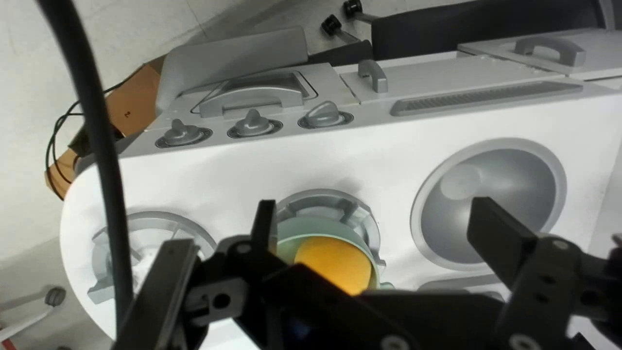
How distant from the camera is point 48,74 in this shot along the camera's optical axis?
1.142 metres

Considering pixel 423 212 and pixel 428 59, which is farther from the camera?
pixel 428 59

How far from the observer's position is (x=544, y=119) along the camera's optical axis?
338mm

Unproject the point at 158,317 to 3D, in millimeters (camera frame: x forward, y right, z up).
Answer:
(83, -35, -33)

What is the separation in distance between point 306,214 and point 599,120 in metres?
0.295

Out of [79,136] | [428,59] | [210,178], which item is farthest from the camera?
[79,136]

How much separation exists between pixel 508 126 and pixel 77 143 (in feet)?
3.261

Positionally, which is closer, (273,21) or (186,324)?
(186,324)

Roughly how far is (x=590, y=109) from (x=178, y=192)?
0.399 meters

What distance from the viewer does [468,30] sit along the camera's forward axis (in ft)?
2.227

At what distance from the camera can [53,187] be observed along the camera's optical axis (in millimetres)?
983

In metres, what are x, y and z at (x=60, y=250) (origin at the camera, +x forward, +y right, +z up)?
(1.412, -0.991, -0.298)

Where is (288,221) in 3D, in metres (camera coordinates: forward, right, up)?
(0.318, -0.019, -0.042)

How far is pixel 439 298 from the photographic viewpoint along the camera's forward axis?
0.092 metres

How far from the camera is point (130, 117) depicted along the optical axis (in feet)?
2.710

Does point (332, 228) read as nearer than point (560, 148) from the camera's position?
Yes

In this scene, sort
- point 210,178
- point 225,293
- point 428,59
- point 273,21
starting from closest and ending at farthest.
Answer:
point 225,293 < point 210,178 < point 428,59 < point 273,21

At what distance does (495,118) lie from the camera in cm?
33.4

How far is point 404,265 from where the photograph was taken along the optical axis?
1.325ft

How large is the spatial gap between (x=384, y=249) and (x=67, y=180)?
3.041 feet

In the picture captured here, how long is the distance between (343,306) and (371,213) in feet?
0.970

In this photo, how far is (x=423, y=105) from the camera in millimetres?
368

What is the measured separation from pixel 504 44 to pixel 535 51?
0.390 feet
